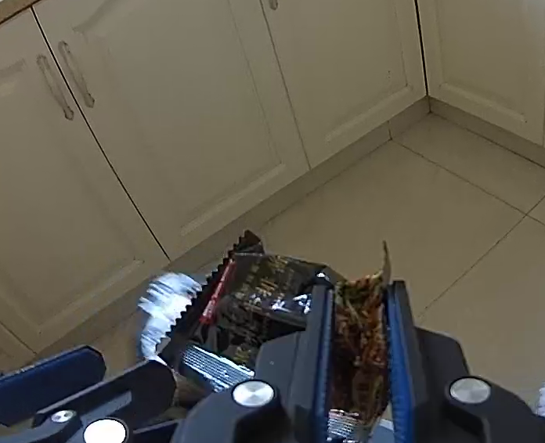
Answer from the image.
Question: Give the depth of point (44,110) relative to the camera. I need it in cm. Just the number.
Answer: 81.2

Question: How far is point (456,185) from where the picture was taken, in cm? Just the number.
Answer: 115.4

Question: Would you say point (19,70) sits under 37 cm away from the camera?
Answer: No.

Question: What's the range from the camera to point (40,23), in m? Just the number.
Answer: 0.724

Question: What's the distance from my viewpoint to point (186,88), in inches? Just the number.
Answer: 37.3

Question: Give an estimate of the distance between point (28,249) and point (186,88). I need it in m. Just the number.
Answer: 0.477

